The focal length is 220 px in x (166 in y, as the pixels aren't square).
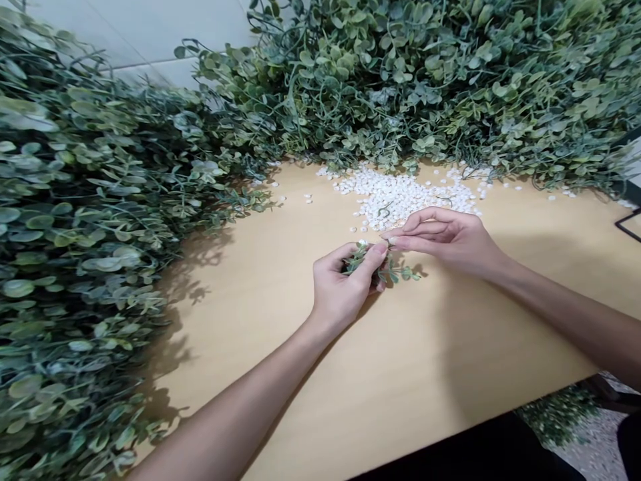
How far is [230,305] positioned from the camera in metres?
0.32

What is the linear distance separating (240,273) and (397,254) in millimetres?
214

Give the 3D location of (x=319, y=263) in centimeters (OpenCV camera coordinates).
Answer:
(0.1, 3.1, 23.3)

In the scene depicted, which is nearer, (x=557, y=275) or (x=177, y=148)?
(x=557, y=275)

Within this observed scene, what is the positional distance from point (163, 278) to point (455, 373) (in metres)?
0.39

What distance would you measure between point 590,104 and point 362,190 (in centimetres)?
30.6

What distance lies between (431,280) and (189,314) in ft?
1.00

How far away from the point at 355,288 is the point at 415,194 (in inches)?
8.57

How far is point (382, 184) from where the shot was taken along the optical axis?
0.33 meters

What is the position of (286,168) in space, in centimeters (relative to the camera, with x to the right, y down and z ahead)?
(-5.4, -16.9, 41.4)

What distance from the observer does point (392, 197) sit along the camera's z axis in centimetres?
31.5

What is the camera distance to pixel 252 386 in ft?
0.70

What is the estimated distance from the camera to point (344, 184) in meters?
0.35

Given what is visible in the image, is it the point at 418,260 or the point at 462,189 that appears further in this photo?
the point at 462,189

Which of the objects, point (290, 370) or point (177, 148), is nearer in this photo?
point (290, 370)

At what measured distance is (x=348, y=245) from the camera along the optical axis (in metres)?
0.24

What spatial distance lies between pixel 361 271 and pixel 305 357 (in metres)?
0.12

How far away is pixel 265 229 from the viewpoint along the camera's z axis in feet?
1.19

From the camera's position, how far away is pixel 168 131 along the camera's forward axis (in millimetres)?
344

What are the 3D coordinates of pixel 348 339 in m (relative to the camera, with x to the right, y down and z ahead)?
(0.031, 0.145, 0.244)

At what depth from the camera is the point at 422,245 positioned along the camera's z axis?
8.13 inches
